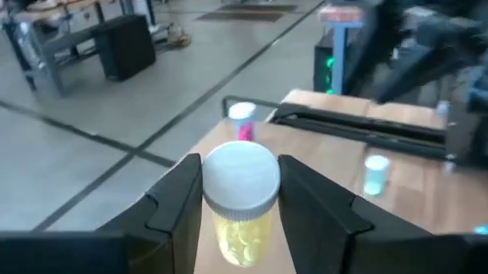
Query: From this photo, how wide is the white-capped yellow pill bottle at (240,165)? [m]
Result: approx. 0.020 metres
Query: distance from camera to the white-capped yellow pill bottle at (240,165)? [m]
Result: approx. 0.104 metres
